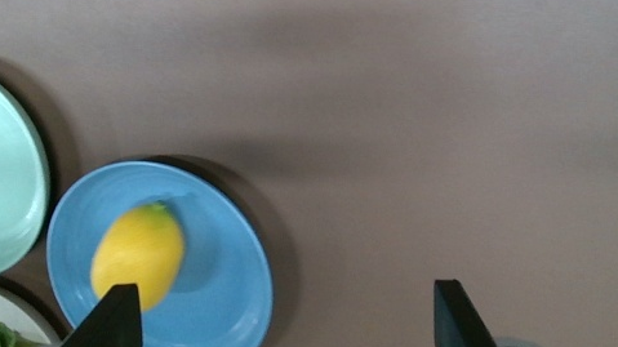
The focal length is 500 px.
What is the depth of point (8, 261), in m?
0.445
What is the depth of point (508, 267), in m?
0.363
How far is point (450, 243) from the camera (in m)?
0.369
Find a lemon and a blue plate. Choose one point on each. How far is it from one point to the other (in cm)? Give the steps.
Lemon: pixel (138, 254), depth ≈ 36.2 cm
Blue plate: pixel (217, 319), depth ≈ 41.4 cm
Difference across the image ≈ 8.3 cm
Depth difference = 41.4 − 36.2 = 5.2 cm
Total distance = √(difference across the image² + depth difference²) = √(8.3² + 5.2²) = 9.8 cm
